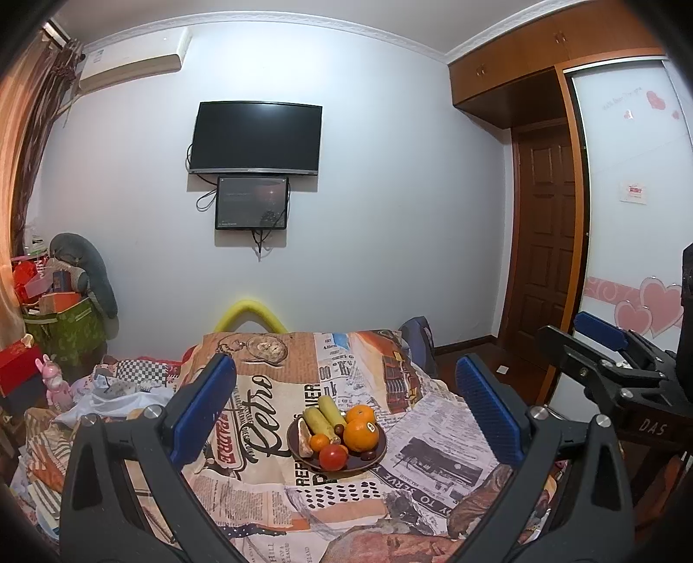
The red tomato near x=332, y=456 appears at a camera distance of 36 centimeters.
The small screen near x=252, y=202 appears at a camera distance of 132 centimeters.
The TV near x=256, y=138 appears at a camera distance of 126 centimeters.
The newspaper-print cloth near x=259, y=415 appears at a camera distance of 50 centimeters.
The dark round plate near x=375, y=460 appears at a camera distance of 39 centimeters.
